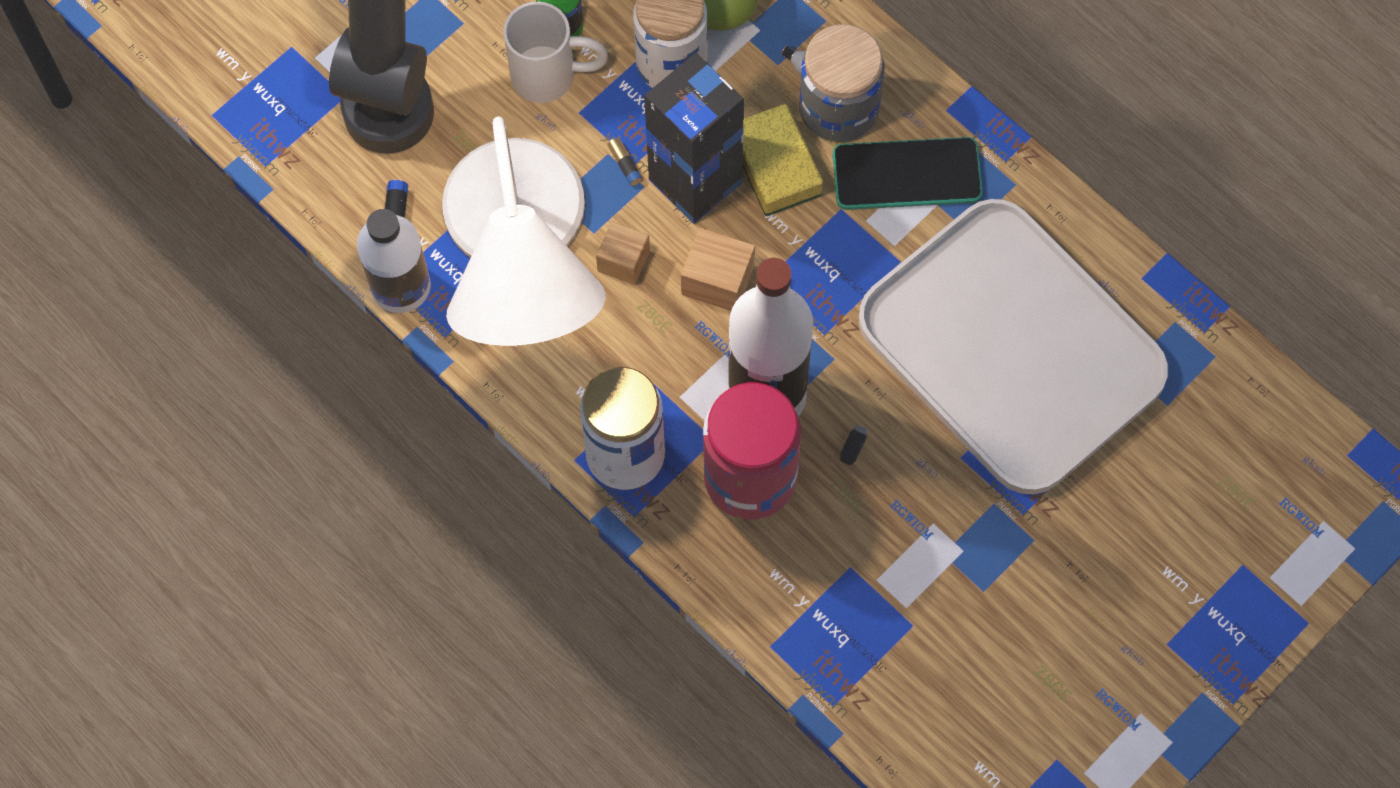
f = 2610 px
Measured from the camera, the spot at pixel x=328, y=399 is 3.3 meters away.
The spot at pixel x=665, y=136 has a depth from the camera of 2.5 meters.
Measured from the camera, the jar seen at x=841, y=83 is 2.5 meters away.
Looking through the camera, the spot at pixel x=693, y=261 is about 2.5 meters away.
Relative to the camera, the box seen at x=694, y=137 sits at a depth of 2.4 meters.
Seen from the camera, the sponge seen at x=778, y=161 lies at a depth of 2.6 meters.
